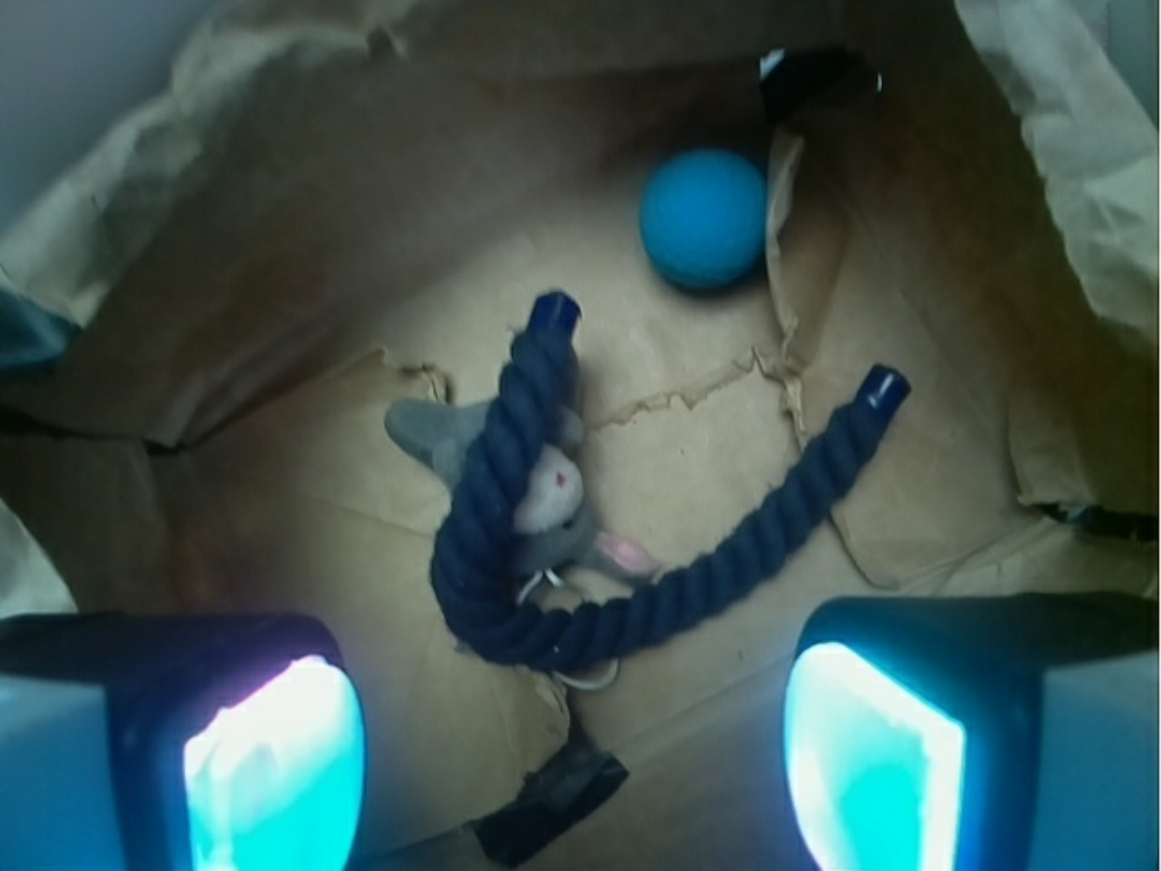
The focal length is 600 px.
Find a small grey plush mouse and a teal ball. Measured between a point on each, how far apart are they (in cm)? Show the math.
Small grey plush mouse: at (554, 525), depth ≈ 16.3 cm
Teal ball: at (702, 204), depth ≈ 16.2 cm
Offset in the image plane ≈ 9.7 cm
Depth offset = 16.3 - 16.2 = 0.1 cm
Total distance = √(offset in the image plane² + depth offset²) = √(9.7² + 0.1²) = 9.7 cm
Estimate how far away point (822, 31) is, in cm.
12.9
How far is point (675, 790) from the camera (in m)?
0.178
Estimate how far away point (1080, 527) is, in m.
0.149
